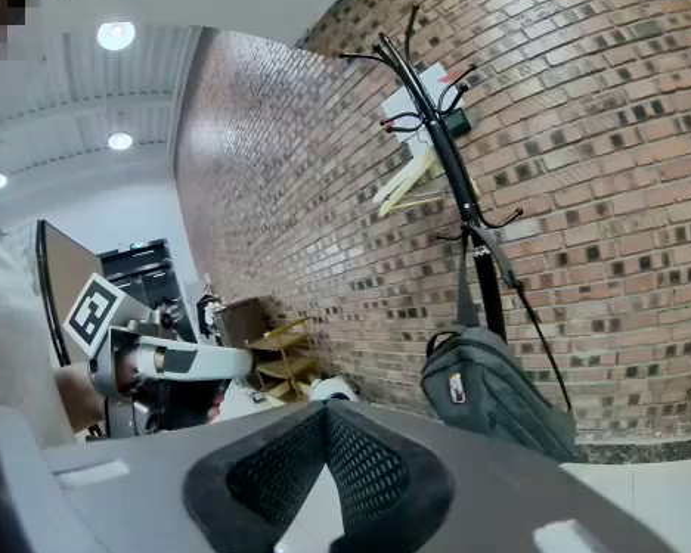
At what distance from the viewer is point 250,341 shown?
1942 millimetres

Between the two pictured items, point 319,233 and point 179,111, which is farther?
point 179,111

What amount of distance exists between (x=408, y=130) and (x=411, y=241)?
1.550ft

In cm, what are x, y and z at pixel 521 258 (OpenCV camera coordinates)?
(59.7, -6.8, 65.5)

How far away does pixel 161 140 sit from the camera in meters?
4.152

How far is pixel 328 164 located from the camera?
45.75 inches

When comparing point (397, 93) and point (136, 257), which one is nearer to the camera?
point (397, 93)

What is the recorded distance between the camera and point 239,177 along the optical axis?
1968 mm

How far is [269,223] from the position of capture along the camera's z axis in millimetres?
1754

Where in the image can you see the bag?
(493, 391)

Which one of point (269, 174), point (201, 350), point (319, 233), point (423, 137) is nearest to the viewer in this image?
point (201, 350)

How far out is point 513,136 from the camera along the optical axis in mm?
577

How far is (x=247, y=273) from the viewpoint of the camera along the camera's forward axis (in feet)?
7.709

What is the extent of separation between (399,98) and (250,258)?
6.343 feet

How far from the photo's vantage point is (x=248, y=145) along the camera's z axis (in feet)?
5.645

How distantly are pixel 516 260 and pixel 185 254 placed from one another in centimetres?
614.2

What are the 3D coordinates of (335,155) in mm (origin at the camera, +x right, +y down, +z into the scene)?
(-45, -639, 1109)

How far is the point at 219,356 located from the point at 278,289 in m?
1.790
